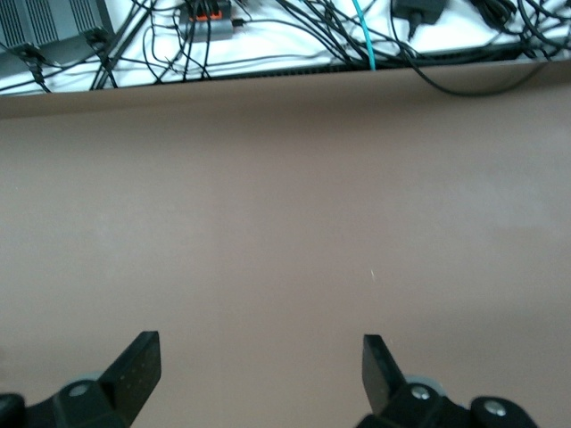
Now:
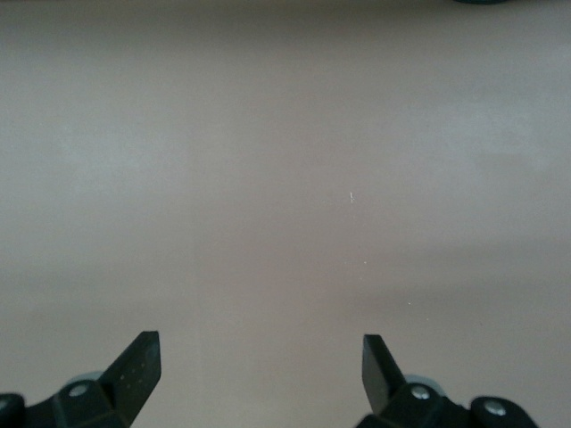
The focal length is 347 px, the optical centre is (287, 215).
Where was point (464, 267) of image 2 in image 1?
[494, 344]
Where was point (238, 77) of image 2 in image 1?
[261, 166]
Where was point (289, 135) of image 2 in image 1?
[310, 217]
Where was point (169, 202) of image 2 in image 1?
[195, 285]
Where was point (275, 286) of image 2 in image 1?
[300, 368]
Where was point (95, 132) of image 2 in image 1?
[129, 220]
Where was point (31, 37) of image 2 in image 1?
[81, 141]
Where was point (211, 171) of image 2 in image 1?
[236, 254]
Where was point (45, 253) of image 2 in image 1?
[74, 338]
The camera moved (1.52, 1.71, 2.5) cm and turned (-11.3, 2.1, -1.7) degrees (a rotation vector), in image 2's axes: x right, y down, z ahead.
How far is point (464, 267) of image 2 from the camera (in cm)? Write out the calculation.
In image 1: (494, 344)
Lens distortion: small
With the camera's turn undone = (494, 344) rotated by (11.3, -2.1, 1.7) degrees = (464, 274)
Shift in y = 274 − 267 = 7 px, too small to triangulate
Depth ≈ 56.3 cm
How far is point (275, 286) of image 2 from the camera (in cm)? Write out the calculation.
In image 1: (300, 368)
Lens distortion: small
With the camera's turn undone = (300, 368) rotated by (11.3, -2.1, 1.7) degrees = (284, 292)
Shift in x = 284 − 275 = 9 px, too small to triangulate
Depth ≈ 56.6 cm
